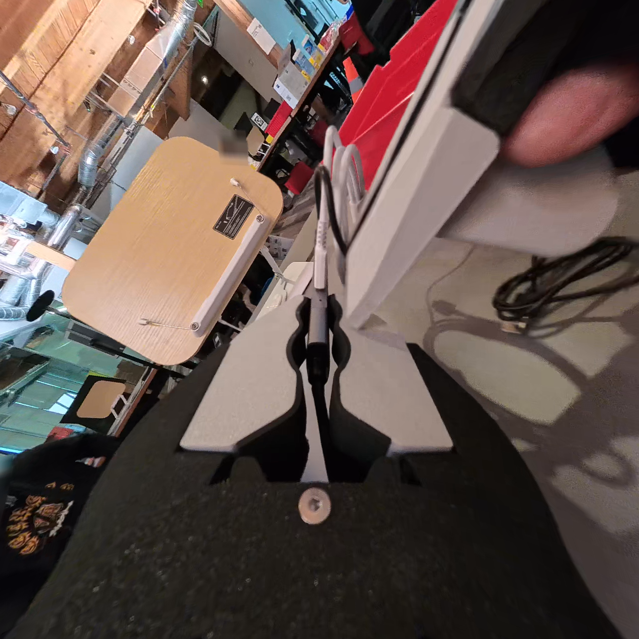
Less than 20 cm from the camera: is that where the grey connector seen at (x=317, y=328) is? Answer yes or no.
Yes.

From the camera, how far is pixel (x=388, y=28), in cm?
216.8 cm.

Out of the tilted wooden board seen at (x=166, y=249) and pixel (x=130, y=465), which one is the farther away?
The tilted wooden board seen at (x=166, y=249).

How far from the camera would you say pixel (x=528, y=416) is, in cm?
15.0 cm.

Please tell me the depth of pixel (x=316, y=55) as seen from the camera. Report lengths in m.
2.343 m.

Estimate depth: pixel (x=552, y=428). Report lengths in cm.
14.0 cm.

